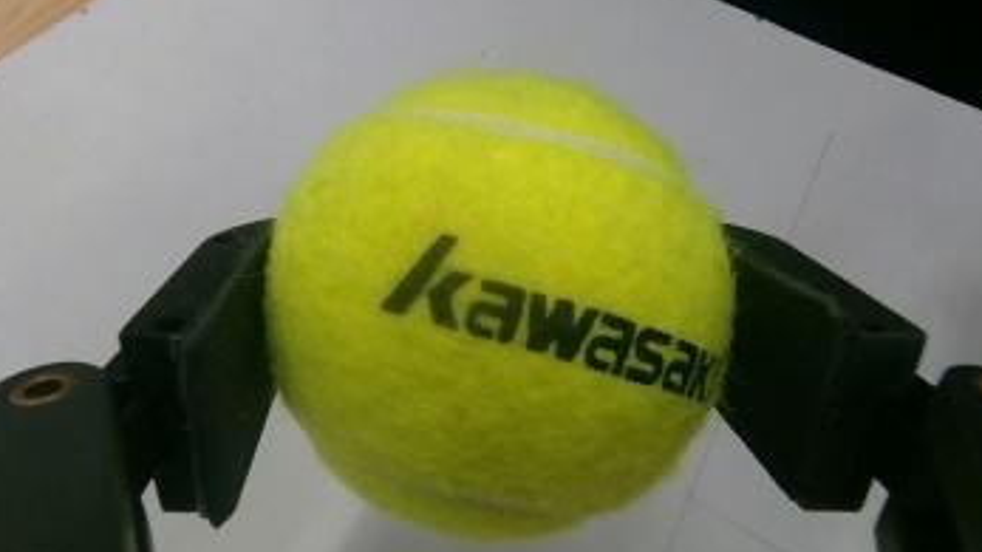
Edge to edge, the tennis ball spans 7 cm.
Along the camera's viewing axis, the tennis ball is 8 cm out.
